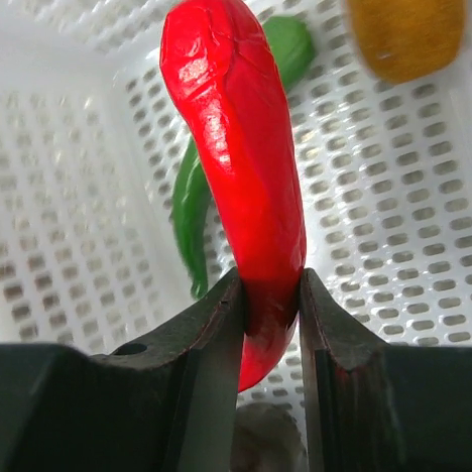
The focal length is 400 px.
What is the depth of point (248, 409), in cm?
23.0
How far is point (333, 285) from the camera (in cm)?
22.1
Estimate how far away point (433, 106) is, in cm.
18.7
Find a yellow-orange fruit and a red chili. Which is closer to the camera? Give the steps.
Yellow-orange fruit: pixel (406, 28), depth ≈ 14.0 cm
Red chili: pixel (216, 61), depth ≈ 9.6 cm
Comparison: 9.6 < 14.0
Answer: red chili
